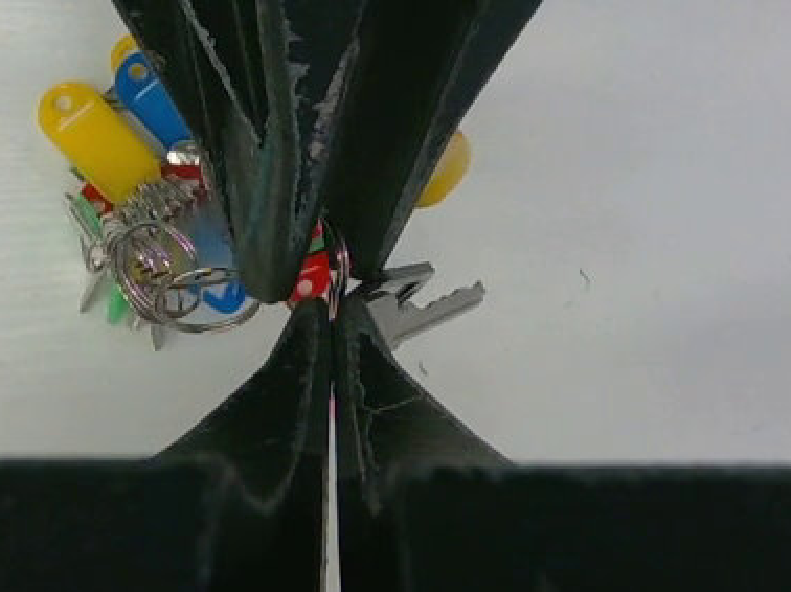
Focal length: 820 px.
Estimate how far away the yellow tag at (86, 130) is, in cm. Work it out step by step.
Physical size ≈ 4.2 cm
Endpoints: (49, 90), (137, 185)
Size in the image = sqrt((137 - 49)^2 + (185 - 90)^2) = 129 px
Depth = focal length * physical size / size in the image = 820 * 4.2 / 129 = 26.7 cm
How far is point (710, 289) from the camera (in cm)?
37.9
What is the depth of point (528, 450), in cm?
35.2
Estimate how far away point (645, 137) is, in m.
0.359
